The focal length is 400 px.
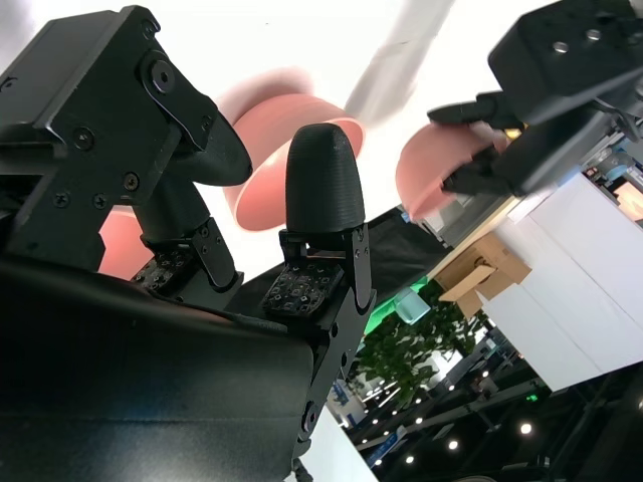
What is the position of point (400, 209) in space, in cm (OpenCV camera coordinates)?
(21.4, -9.8, 111.9)

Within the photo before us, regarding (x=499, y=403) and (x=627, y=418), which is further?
(x=499, y=403)

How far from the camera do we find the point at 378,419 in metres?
5.139

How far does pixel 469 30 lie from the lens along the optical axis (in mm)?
409

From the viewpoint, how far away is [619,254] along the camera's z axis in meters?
1.910

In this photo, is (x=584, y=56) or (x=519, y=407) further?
(x=519, y=407)

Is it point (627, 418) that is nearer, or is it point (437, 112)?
point (437, 112)

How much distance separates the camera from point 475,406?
186.34 inches

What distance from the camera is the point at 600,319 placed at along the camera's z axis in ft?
6.794

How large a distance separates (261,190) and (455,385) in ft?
16.904

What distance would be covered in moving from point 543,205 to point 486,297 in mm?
591

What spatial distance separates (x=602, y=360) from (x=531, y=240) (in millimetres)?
784

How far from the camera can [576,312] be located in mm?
2130

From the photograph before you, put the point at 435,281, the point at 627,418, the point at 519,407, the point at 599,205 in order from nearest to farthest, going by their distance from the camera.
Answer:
the point at 599,205 → the point at 435,281 → the point at 627,418 → the point at 519,407

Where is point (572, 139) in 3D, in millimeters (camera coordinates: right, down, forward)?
(175, -74, 277)

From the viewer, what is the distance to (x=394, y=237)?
3.669 ft

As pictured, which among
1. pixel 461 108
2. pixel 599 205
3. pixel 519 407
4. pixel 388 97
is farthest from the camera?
pixel 519 407

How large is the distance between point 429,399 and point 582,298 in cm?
334.2

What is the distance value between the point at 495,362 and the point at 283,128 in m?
5.120

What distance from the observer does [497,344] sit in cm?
467.2

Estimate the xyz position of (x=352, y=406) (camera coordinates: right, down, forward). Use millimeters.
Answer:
(342, 1991, 4847)

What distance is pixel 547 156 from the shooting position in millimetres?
291

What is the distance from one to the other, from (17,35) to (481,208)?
1998 mm
